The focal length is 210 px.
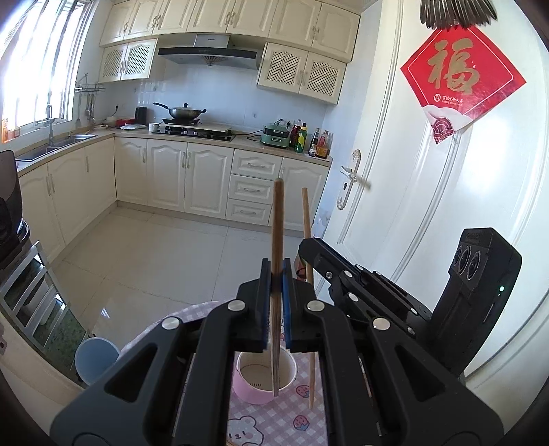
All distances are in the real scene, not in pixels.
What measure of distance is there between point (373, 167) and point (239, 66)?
5.742 ft

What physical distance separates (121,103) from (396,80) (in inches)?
104.60

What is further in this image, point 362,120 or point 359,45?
point 359,45

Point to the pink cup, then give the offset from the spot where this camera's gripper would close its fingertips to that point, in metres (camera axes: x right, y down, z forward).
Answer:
(264, 381), offset (-0.015, 0.190, 0.083)

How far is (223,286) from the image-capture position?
130.1cm

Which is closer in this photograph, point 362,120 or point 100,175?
point 362,120

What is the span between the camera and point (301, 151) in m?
1.82

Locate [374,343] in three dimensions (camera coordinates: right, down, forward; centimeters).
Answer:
(3.4, 4.5, 5.6)

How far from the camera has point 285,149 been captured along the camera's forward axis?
70.68 inches

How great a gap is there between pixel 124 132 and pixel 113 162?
30.5 cm

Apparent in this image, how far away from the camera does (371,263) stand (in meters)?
0.63

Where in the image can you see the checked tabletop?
(299, 425)

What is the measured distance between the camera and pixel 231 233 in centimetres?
185.5

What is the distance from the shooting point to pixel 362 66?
1.26m

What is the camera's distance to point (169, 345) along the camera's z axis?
52 mm

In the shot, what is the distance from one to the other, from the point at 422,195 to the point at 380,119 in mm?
320

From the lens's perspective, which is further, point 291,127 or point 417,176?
point 291,127

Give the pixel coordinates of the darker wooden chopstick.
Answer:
(277,240)

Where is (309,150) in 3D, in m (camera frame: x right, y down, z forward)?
(0.296, -0.540, 1.811)

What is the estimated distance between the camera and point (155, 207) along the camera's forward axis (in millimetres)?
1822
